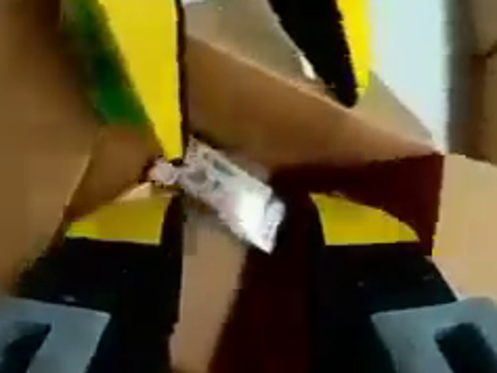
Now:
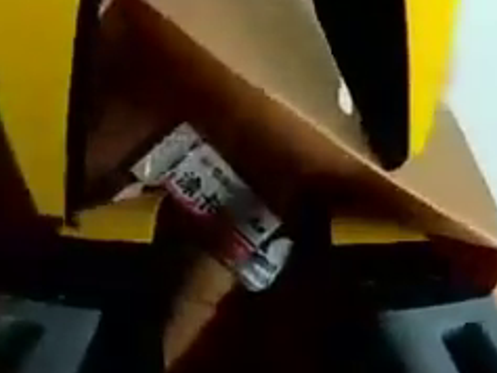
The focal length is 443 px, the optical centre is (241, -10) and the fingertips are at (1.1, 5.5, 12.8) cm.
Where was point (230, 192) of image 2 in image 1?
[228, 175]
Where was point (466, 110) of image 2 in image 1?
[388, 83]
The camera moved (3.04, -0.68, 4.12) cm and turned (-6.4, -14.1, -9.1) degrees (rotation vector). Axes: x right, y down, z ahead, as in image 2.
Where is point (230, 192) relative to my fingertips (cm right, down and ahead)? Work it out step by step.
Match in image 1: (228, 175)
Lens distortion: noticeable, but triangulation still works here
Corrected for the turn = (228, 175) rotated by (6.4, 14.1, 9.1) degrees = (312, 126)
Disparity in x = 312 - 230 = 82 px
Pixels from centre = 312 - 241 = 71 px
Depth = (focal length * move right - pixels from centre * move ahead) / disparity = (443 * 3.04 - 71 * 4.12) / 82 = (1346.72 - 292.52) / 82 = 1054.2 / 82 = 12.9 cm
Right of the camera ~ -0.3 cm
Down from the camera ~ 6.4 cm
Offset = (right, down, depth) - fingertips = (-0.3, 6.4, 12.9) - (1.1, 5.5, 12.8) = (-1.4, 0.9, 0.1) cm
Between the fingers? yes
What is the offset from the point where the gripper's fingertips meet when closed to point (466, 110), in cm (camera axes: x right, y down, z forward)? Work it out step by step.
Match in image 1: (388, 83)
Lens distortion: too large to triangulate
Depth ~ 16.6 cm
Right of the camera ~ 9.6 cm
Down from the camera ~ 5.1 cm
Offset = (right, down, depth) - fingertips = (9.6, 5.1, 16.6) - (1.1, 5.5, 12.8) = (8.5, -0.4, 3.8) cm
Between the fingers? no
